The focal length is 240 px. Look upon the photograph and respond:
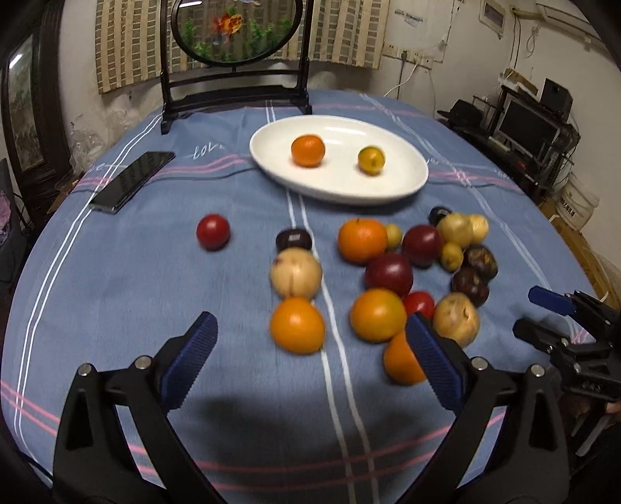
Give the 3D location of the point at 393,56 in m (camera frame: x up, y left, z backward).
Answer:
(1.037, -0.455, -0.941)

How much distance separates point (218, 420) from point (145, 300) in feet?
0.38

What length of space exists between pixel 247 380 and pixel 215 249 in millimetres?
123

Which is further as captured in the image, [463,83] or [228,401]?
[463,83]

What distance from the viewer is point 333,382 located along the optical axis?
142mm

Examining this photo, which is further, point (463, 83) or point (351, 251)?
point (463, 83)

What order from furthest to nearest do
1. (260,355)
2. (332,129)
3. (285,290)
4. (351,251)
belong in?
(332,129)
(351,251)
(285,290)
(260,355)

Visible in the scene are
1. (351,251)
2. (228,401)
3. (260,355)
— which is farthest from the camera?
(351,251)

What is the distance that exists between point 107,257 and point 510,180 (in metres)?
0.75

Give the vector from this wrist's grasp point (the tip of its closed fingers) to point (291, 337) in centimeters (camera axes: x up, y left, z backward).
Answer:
(-2.2, 1.1, -0.9)

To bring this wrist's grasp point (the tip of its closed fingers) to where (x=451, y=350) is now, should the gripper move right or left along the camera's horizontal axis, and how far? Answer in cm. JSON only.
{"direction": "right", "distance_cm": 5.4}

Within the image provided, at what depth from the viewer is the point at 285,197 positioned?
0.896 ft

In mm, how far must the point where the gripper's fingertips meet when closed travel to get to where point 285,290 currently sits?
44

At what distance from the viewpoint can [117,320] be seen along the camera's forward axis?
146mm

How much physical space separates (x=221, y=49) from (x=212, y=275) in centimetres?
52.7

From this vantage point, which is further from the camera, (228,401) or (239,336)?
(239,336)

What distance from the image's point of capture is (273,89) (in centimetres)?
49.5

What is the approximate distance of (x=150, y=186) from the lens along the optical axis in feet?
0.89

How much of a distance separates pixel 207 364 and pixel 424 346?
0.14 metres

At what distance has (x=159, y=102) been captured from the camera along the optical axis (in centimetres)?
88.8

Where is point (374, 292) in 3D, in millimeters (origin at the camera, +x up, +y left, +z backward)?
(-32, -45, -160)

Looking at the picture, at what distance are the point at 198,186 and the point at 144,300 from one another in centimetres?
16.6

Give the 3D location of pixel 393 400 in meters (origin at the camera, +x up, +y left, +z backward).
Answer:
(-0.106, -0.057, -0.131)

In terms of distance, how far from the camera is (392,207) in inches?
10.89

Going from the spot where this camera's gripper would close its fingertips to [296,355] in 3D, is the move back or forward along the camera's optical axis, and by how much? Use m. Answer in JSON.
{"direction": "forward", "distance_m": 0.023}

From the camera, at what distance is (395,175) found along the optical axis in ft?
1.05

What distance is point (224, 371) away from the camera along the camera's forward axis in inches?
5.44
